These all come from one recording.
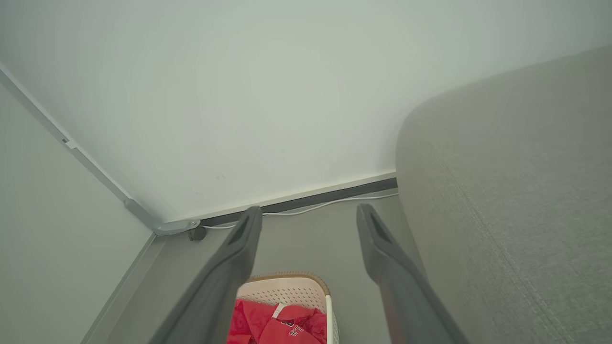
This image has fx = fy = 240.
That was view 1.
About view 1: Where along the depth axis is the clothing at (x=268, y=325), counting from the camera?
Close to 510 mm.

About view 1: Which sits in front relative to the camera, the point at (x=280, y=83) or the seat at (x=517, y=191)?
Looks like the seat at (x=517, y=191).

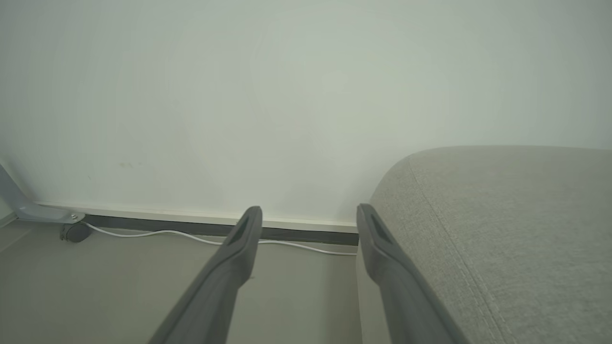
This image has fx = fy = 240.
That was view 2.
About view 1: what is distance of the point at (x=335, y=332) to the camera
412 mm, roughly.

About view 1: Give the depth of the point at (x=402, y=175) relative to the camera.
Looks like 516 mm.

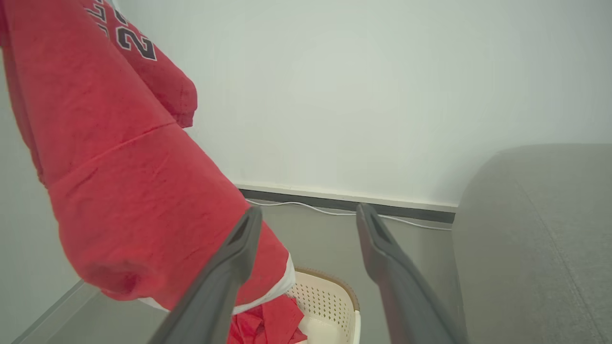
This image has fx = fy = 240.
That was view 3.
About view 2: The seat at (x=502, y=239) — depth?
165 mm, roughly.

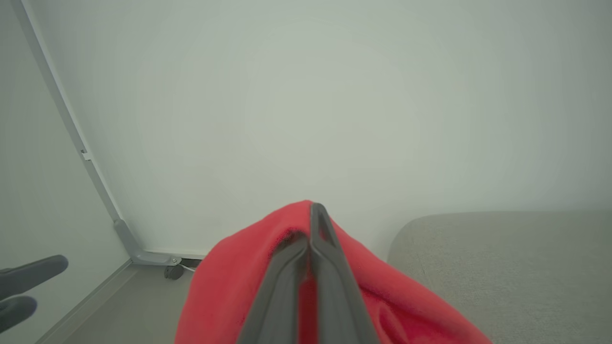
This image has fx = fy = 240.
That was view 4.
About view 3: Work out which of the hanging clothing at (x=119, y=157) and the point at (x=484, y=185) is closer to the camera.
Looks like the hanging clothing at (x=119, y=157).

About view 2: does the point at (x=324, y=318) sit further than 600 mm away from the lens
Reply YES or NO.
NO

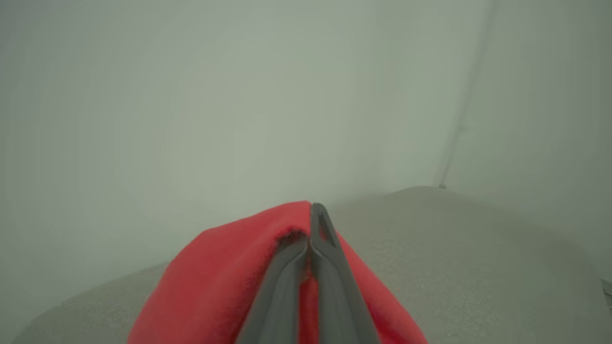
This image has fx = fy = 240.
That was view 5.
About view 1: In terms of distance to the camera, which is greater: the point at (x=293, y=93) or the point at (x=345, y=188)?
It's the point at (x=345, y=188).

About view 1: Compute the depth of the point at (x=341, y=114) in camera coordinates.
About 658 mm from the camera.

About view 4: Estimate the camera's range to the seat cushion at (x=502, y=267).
The seat cushion at (x=502, y=267) sits about 345 mm away.

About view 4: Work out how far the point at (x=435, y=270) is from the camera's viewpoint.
Close to 383 mm.

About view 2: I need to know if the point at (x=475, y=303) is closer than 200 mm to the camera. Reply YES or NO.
YES

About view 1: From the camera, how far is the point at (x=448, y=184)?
Maybe 310 mm.

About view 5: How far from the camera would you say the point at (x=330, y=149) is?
Looks like 513 mm.

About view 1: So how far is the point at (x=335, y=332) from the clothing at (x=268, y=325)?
Around 171 mm.

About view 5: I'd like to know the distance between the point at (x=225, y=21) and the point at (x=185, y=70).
The distance is about 84 mm.

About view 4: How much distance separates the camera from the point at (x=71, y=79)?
Close to 672 mm.

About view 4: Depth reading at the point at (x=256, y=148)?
It's about 674 mm away.

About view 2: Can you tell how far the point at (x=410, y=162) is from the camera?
Somewhere near 318 mm.

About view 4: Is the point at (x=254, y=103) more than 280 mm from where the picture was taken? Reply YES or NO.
YES

